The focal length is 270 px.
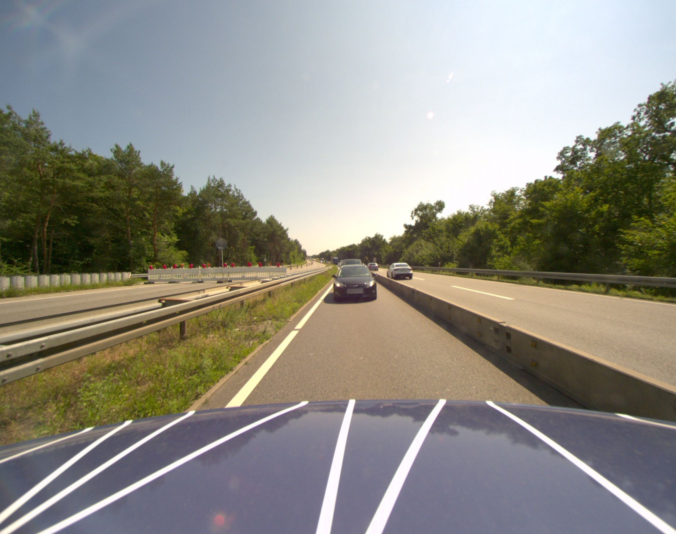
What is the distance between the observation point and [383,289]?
52.2 ft

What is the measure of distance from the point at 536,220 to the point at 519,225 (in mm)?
1264

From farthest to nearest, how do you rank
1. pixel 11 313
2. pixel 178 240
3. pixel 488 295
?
pixel 178 240 → pixel 488 295 → pixel 11 313

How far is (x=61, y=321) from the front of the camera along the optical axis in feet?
22.9

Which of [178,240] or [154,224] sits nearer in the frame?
[154,224]

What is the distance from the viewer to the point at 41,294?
1350 centimetres

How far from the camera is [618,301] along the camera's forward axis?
30.1 feet

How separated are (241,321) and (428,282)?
1657 cm

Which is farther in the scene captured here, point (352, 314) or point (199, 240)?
point (199, 240)

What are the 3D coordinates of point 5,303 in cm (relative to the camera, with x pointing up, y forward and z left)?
(-144, 1128, 1299)

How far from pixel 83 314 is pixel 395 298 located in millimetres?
10653

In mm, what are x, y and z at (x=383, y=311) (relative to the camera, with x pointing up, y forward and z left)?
(-1524, 9174, -1629)

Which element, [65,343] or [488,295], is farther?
[488,295]

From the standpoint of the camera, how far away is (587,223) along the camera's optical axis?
57.9ft

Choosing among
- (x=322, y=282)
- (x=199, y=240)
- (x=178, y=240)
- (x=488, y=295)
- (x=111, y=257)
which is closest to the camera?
(x=488, y=295)

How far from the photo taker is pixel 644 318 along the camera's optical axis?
6.61m

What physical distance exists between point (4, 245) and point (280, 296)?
90.8 feet

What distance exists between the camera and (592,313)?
7.32 m

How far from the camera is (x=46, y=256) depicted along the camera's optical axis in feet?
85.0

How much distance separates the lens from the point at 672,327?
225 inches

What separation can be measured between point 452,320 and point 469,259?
26.1 metres

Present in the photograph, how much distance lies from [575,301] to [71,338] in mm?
13514

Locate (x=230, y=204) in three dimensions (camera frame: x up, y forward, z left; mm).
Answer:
(10682, 47132, 18220)
